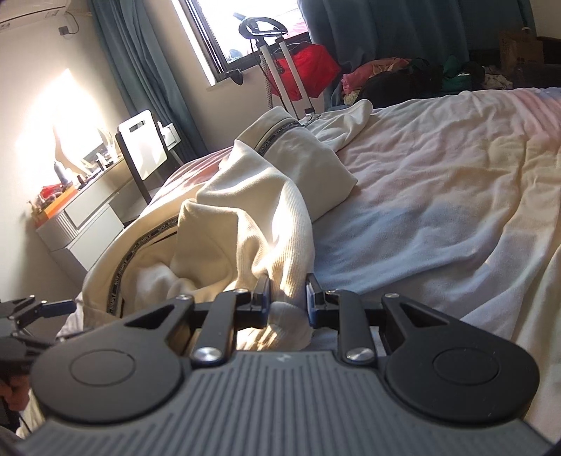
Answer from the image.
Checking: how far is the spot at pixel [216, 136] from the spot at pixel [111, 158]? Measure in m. Around 0.810 m.
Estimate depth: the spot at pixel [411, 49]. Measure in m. I'd say 1.151 m.
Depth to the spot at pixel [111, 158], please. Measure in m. Looks like 1.427 m.
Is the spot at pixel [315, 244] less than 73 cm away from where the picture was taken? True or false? True
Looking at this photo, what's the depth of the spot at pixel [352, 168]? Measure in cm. It's about 42.0 cm away.
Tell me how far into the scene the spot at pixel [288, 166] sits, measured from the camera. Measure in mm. Depth: 356 mm.
